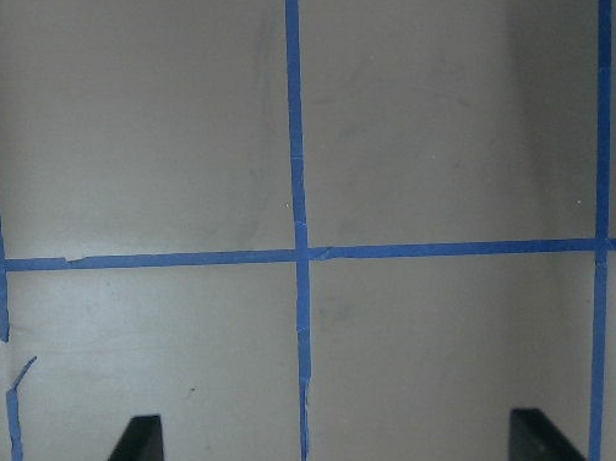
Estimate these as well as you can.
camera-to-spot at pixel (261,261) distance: 462 mm
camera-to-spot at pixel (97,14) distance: 431 mm
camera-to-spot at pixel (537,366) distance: 480 mm
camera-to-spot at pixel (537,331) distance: 476 mm
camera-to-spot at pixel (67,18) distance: 431 mm
